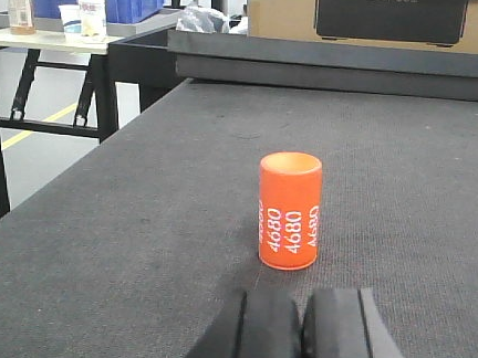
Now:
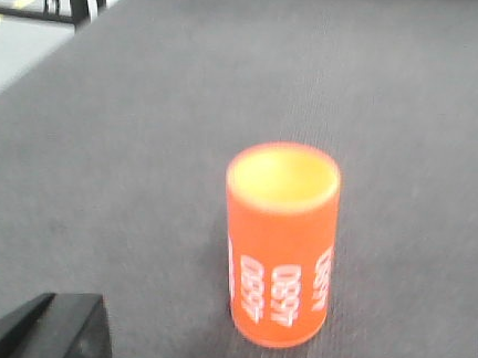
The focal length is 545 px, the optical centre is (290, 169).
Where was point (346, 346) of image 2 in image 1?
[328, 270]
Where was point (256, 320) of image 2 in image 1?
[276, 250]
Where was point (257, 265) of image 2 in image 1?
[277, 212]
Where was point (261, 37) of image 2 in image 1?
[266, 123]
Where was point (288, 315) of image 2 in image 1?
[294, 245]
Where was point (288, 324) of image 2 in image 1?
[294, 251]
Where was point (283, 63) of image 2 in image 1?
[283, 138]
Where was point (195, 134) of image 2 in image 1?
[226, 176]
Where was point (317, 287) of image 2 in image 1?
[310, 228]
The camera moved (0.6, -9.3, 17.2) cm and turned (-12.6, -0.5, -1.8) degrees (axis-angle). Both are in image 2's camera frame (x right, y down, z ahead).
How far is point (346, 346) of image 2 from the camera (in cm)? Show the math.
Same point in image 1: (328, 270)
Lens distortion: small
Without the rotation = (328, 270) rotated by (12.6, 0.5, 1.8) degrees = (331, 150)
Shift in y = 150 - 346 = -196 px
Pixels from centre = 150 - 169 = -19 px
Depth = (focal length · move down - pixels from centre · move ahead) / shift = (545 · (-9.3) - (-19) · 17.2) / (-196) = (-5068.5 - (-326.8)) / (-196) = -4741.7 / (-196) = 24.2 cm
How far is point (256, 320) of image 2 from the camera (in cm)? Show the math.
Same point in image 1: (276, 250)
Lens distortion: small
Without the rotation = (276, 250) rotated by (12.6, 0.5, 1.8) degrees = (280, 129)
Shift in y = 129 - 320 = -191 px
Pixels from centre = 129 - 169 = -40 px
Depth = (focal length · move down - pixels from centre · move ahead) / shift = (545 · (-9.3) - (-40) · 17.2) / (-191) = (-5068.5 - (-688)) / (-191) = -4380.5 / (-191) = 22.9 cm
